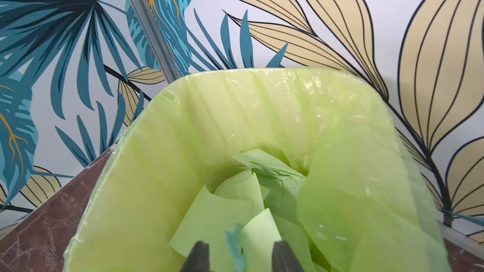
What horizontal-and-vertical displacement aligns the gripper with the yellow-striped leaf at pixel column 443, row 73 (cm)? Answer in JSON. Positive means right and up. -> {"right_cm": 21.8, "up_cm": 1.6}
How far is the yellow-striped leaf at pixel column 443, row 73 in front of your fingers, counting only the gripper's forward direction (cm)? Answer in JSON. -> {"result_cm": 18.5}
